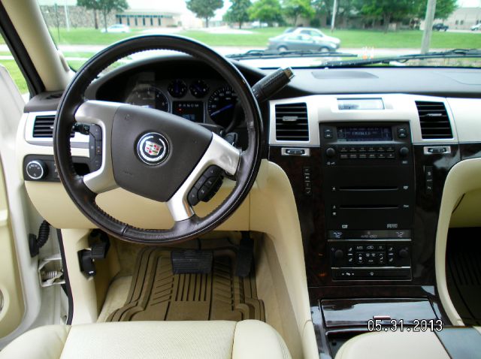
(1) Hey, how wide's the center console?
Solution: 0.22 metres
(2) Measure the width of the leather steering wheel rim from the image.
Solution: 0.42 metres
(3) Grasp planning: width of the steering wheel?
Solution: 0.43 metres
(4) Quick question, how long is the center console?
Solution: 0.39 metres
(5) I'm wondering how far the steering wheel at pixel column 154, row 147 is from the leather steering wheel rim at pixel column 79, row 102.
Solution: 0.18 metres
